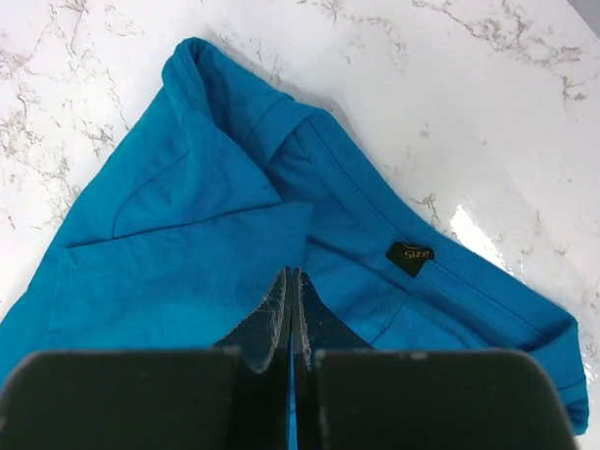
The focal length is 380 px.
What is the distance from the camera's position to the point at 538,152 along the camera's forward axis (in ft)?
0.523

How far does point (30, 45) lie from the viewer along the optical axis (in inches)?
9.14

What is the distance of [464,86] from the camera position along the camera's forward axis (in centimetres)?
16.5

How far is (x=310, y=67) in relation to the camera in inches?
7.21

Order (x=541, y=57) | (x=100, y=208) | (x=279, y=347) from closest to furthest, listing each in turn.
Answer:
1. (x=279, y=347)
2. (x=541, y=57)
3. (x=100, y=208)

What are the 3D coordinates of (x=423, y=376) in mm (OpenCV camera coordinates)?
(10, 13, 32)

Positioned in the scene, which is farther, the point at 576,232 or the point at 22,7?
the point at 22,7

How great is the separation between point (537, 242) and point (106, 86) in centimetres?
23.9

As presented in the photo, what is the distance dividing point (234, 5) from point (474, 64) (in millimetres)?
118

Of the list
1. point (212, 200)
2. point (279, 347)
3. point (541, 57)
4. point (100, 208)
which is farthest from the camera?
point (100, 208)

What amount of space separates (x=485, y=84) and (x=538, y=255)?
0.253 feet

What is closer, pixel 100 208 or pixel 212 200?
pixel 212 200

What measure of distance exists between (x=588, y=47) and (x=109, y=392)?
0.195 m

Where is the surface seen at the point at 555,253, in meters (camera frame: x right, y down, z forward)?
(0.109, 0.012, 0.163)

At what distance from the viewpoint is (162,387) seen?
3.2cm

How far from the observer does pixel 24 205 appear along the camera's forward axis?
9.91 inches

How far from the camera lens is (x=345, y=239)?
0.604 feet

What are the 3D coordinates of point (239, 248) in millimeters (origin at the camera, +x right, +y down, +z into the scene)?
(-32, 13, 203)

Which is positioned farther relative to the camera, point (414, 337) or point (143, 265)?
point (143, 265)

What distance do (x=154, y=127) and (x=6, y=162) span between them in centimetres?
13.3

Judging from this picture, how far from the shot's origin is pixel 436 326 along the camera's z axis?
0.550ft

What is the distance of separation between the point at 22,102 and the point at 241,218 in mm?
170

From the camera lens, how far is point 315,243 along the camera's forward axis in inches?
7.51
